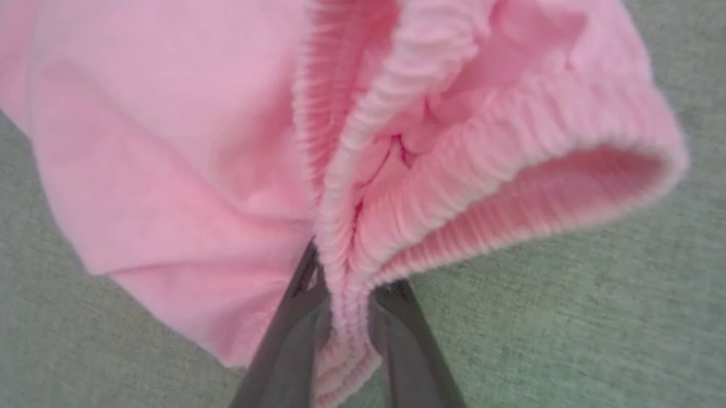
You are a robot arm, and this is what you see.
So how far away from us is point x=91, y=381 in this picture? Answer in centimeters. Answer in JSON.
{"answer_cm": 11.3}

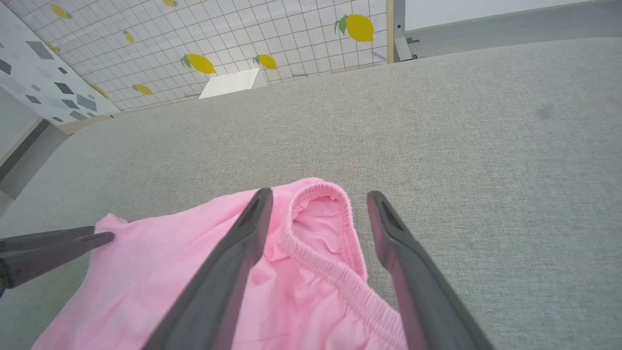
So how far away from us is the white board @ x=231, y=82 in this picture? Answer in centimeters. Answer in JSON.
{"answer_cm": 86.2}

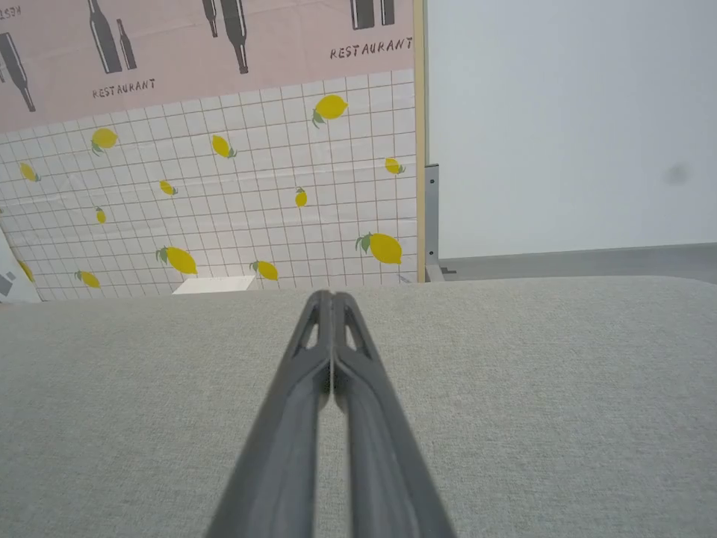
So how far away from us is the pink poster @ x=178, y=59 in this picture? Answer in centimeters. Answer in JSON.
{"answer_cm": 77.8}

